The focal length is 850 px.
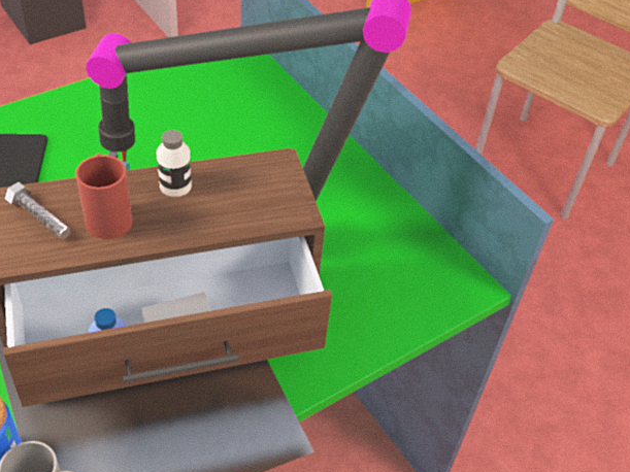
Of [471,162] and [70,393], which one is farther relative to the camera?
[471,162]

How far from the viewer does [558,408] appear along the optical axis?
2.503 meters

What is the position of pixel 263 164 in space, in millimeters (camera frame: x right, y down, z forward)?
(-84, -117, 1380)

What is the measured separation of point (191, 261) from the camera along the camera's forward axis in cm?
137.0

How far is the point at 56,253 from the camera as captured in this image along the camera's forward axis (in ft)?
4.016

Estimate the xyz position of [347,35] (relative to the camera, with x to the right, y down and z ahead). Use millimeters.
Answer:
(50, -302, 1273)

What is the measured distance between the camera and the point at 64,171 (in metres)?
1.791

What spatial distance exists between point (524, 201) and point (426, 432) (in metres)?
0.885

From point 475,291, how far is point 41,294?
81.1 centimetres

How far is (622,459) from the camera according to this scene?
2.406 metres

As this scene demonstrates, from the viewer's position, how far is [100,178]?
124.5 cm

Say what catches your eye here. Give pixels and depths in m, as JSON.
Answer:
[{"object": "mug", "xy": [105, 202], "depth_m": 1.192}, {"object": "bottle", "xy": [173, 164], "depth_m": 1.266}, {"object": "bolt", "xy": [36, 209], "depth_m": 1.245}]

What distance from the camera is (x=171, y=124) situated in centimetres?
191.7

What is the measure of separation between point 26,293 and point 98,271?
116mm

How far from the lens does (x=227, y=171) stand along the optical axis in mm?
1363

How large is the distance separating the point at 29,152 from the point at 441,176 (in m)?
0.873

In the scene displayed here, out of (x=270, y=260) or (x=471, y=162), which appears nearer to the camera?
(x=270, y=260)
